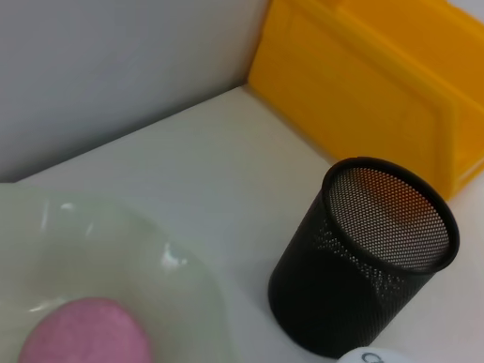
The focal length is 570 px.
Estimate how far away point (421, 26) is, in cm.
53.4
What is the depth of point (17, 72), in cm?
34.9
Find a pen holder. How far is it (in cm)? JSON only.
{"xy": [359, 284], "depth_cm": 31.7}
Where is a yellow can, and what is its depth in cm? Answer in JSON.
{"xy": [378, 77], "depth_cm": 43.7}
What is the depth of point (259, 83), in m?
0.540
